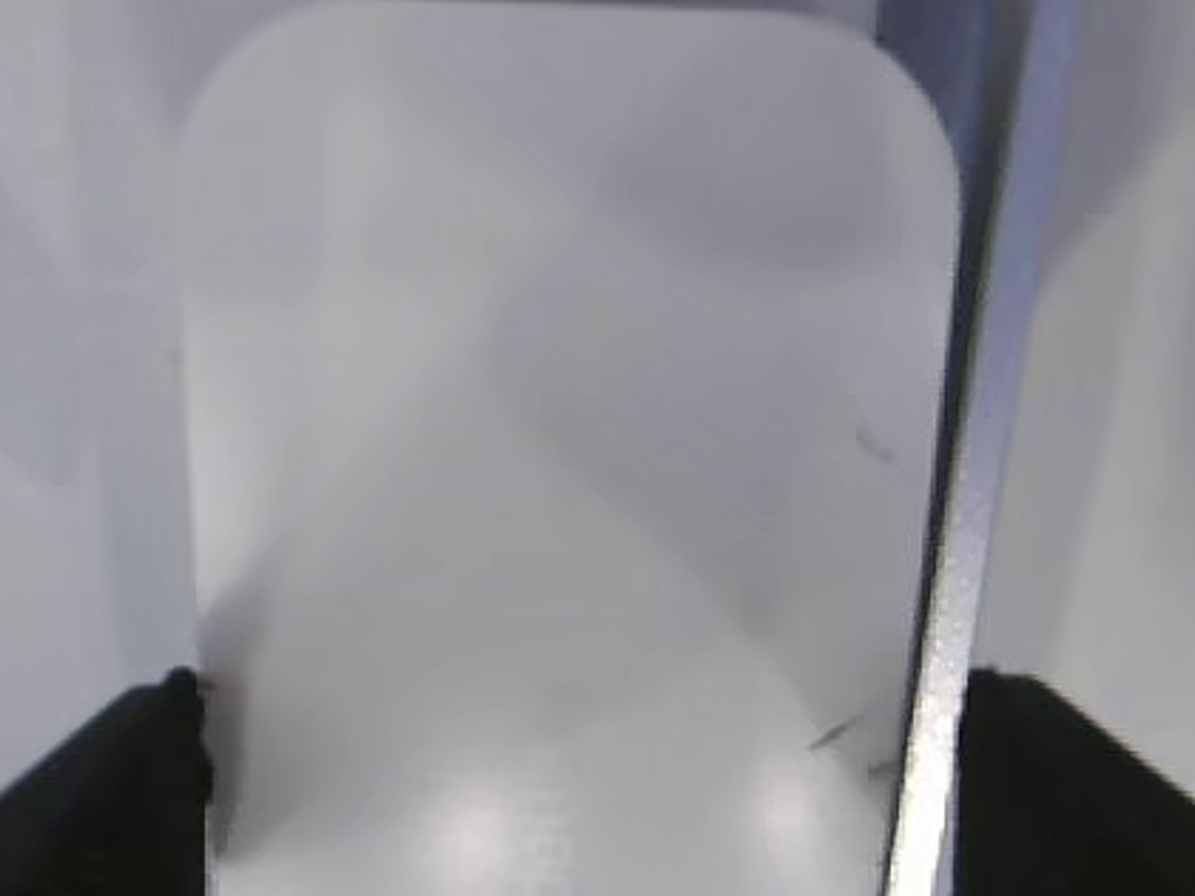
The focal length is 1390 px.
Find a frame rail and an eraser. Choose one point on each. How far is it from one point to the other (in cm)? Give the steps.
Frame rail: pixel (971, 507), depth ≈ 14.7 cm
Eraser: pixel (559, 561), depth ≈ 10.9 cm
Difference across the image ≈ 4.3 cm
Depth difference = 14.7 - 10.9 = 3.8 cm
Total distance = √(difference across the image² + depth difference²) = √(4.3² + 3.8²) = 5.7 cm
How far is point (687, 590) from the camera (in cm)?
11.1
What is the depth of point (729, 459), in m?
0.107
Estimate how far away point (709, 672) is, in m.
0.113
